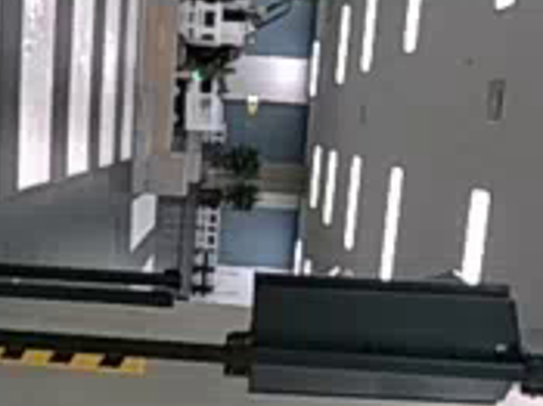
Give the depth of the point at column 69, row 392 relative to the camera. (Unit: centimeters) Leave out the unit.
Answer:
234.7
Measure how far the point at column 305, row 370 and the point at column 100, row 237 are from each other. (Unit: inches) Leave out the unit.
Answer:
133.1
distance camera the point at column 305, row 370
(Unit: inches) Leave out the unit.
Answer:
66.7
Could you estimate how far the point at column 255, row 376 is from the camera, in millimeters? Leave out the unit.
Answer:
1707
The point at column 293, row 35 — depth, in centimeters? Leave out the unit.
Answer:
925.0
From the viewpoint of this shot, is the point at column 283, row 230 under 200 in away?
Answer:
No.
